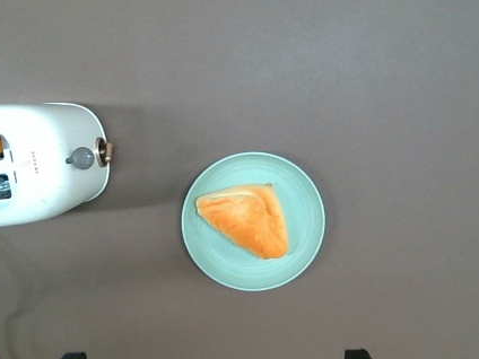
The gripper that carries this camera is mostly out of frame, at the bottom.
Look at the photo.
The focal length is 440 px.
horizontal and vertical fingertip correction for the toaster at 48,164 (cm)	left by 19.9, up by 5.0
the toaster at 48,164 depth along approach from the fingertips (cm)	30.2
